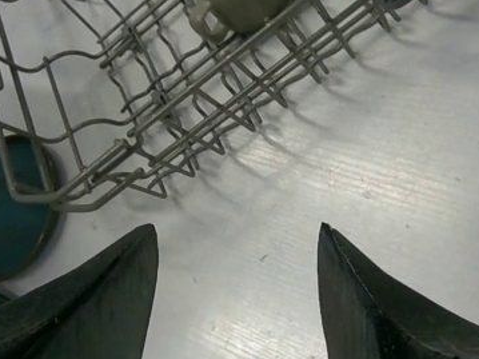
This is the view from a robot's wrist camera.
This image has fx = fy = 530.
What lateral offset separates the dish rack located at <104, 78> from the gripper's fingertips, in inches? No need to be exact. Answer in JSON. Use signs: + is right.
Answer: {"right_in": -5}
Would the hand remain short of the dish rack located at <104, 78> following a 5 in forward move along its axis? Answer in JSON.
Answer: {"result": true}
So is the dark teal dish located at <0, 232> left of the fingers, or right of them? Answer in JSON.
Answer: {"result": "left"}
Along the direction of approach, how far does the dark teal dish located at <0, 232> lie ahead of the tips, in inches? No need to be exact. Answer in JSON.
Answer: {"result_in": 8}
